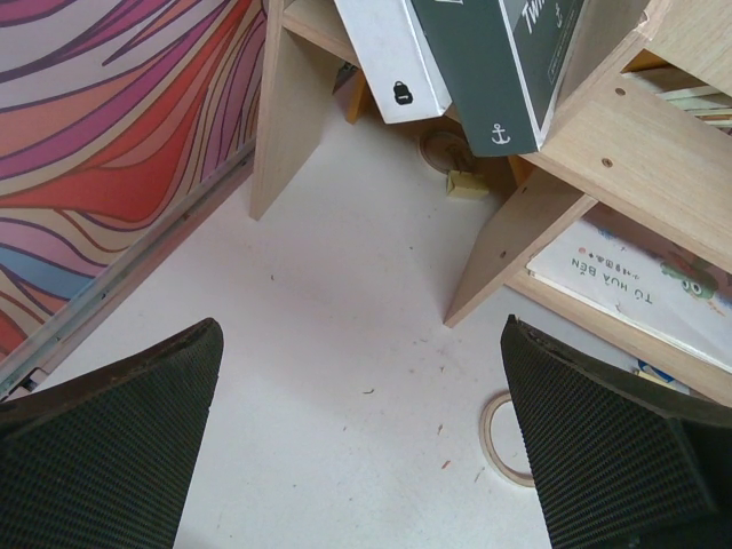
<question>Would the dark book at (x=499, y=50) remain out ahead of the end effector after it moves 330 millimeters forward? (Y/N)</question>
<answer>N</answer>
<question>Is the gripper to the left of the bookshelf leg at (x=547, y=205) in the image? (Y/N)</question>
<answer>Y</answer>
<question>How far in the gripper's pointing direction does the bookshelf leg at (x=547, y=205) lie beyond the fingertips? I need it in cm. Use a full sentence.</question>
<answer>Along where the gripper points, the separation between its tips and the bookshelf leg at (x=547, y=205) is 20.1 centimeters.</answer>
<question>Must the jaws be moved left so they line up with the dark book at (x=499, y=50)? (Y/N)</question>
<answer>N</answer>
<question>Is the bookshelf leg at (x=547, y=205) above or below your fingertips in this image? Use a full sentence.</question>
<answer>In the image, the bookshelf leg at (x=547, y=205) is above the fingertips.</answer>
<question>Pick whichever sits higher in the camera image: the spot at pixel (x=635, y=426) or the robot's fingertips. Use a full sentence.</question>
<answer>In the camera image, the robot's fingertips appear higher than the spot at pixel (x=635, y=426).</answer>
